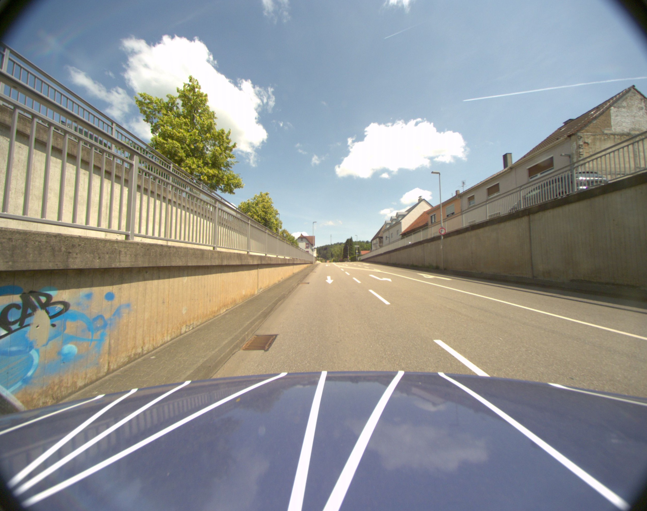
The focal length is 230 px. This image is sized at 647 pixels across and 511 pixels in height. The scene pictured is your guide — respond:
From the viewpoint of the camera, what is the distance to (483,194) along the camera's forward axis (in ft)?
82.2

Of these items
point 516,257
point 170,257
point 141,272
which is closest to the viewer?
point 141,272

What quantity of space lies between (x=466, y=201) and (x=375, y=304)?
87.6 ft

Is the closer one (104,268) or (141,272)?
(104,268)

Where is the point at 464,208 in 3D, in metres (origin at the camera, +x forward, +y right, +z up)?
(28.28, 17.38, 6.11)

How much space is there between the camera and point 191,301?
14.7 ft

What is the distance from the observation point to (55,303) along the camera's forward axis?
88.0 inches

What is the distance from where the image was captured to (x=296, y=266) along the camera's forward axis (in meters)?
20.5

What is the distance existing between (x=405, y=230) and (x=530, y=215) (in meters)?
38.6

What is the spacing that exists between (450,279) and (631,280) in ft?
24.7

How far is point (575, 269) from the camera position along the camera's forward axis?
9063 millimetres

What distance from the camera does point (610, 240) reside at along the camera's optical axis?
26.0 feet

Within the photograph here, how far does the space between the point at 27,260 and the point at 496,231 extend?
1690 centimetres

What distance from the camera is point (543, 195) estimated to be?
10522 mm

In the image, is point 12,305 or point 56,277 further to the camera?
point 56,277

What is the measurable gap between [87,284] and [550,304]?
36.1 feet

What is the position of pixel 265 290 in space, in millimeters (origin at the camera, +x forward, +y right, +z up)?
(9889, -2570, -1389)

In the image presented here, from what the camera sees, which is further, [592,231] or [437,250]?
[437,250]

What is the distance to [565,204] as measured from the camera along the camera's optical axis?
9.33 meters

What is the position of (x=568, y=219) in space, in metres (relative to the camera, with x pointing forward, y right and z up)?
(9.28, 9.96, 1.55)

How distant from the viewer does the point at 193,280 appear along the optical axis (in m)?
4.54

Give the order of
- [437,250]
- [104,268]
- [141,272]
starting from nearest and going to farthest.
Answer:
[104,268] < [141,272] < [437,250]

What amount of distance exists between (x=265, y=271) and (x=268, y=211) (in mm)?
20032
